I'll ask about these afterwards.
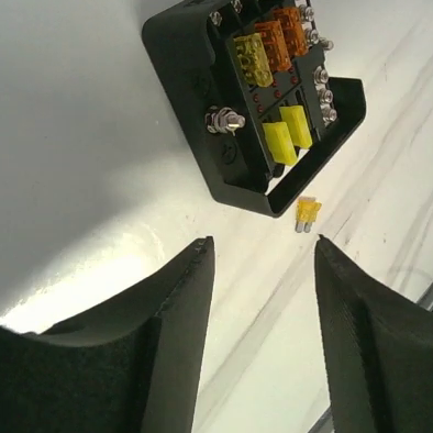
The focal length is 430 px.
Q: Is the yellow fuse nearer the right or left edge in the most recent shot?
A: right
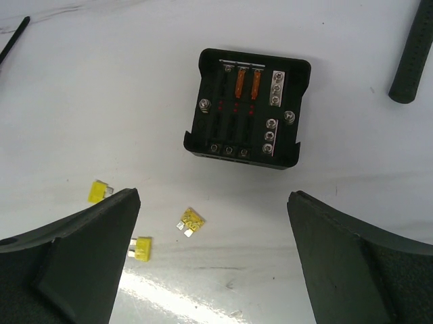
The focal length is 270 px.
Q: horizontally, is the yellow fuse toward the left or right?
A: left
